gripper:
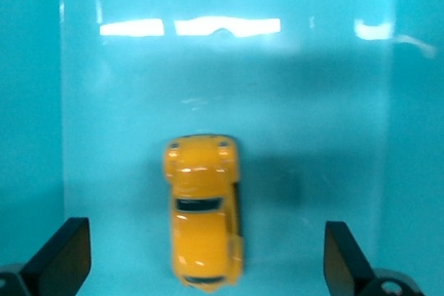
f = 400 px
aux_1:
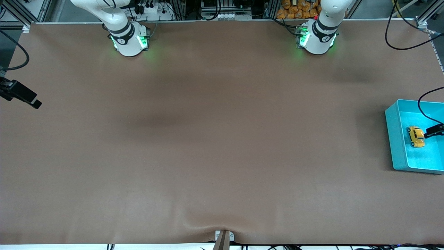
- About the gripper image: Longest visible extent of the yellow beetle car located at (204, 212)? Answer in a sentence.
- At its longest, the yellow beetle car located at (204, 212) measures roughly 0.102m.
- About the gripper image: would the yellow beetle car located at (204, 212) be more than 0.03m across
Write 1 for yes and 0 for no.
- 1
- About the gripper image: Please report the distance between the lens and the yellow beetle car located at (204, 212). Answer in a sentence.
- From where the picture was taken, the yellow beetle car located at (204, 212) is about 0.246m away.
